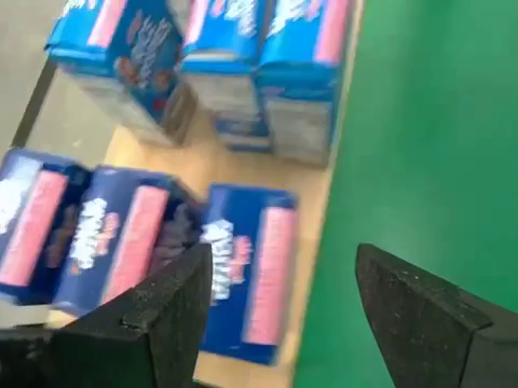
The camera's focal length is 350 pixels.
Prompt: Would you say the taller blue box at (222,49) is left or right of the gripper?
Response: Left

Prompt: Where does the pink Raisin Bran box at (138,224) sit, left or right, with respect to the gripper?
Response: Left

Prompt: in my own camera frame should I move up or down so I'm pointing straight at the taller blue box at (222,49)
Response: Up

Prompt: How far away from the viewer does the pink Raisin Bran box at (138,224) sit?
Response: Roughly 15.3 cm

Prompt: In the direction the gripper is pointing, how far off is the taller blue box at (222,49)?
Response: Roughly 8.7 cm

